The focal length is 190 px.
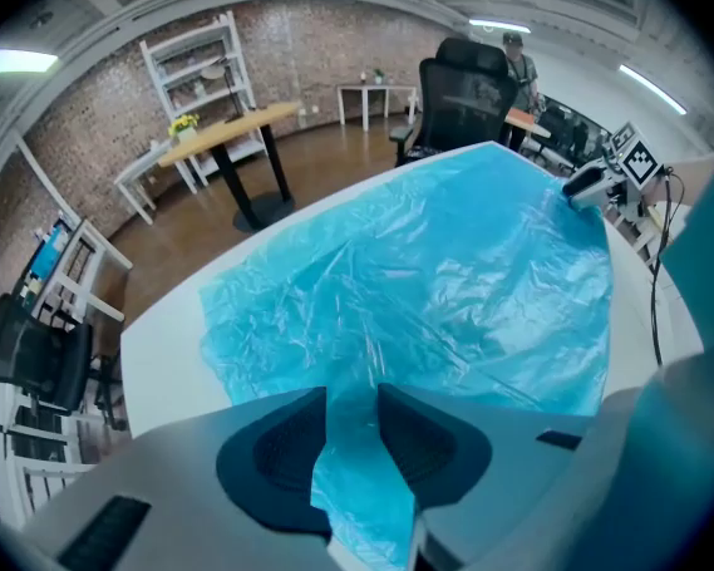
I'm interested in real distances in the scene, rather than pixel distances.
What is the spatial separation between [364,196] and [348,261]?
0.102 m

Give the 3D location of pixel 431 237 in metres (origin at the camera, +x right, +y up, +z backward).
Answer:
(0.073, 0.047, -0.178)

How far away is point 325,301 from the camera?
14.4cm

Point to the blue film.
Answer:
(428, 301)

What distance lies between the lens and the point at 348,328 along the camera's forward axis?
133 mm

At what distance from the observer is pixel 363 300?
0.474 ft

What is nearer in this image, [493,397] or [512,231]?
[493,397]

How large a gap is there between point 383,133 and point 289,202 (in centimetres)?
225.5

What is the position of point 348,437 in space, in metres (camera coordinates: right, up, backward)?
(-0.005, -0.092, -0.096)

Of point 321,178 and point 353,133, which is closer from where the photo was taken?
point 321,178

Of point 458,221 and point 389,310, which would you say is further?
point 458,221

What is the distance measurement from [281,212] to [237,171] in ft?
4.983

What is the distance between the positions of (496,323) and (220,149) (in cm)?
141.0

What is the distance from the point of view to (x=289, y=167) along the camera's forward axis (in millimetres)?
1940

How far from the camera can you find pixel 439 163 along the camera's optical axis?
269mm

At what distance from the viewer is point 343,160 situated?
196.8cm

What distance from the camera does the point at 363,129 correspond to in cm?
268.7

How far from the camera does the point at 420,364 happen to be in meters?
0.118
